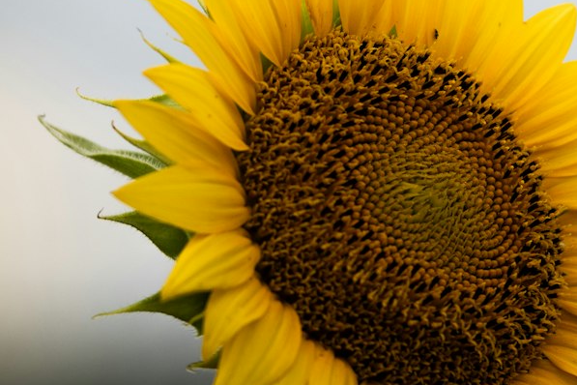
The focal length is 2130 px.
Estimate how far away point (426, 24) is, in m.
0.530
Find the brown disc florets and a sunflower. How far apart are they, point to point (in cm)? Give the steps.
Brown disc florets: pixel (402, 217), depth ≈ 48.6 cm
Sunflower: pixel (418, 212), depth ≈ 49.0 cm
Offset in the image plane ≈ 0.4 cm
Depth offset = 49.0 - 48.6 = 0.4 cm
Distance = √(offset in the image plane² + depth offset²) = √(0.4² + 0.4²) = 0.6 cm
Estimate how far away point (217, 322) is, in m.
0.433
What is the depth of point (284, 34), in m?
0.501
